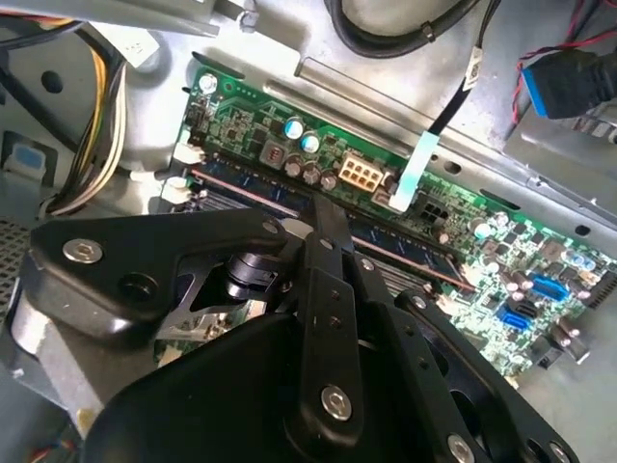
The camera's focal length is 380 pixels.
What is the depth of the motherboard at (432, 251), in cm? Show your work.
Physical span ≈ 24.0 cm
Edge pixels: (182, 127), (576, 323)
Apparent span = sqrt((576 - 182)^2 + (323 - 127)^2) = 440 px
Distance = focal length * physical span / apparent span = 380 * 24.0 / 440 = 20.7 cm
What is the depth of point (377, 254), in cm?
19.6
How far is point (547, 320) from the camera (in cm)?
22.2
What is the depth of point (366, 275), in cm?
11.9
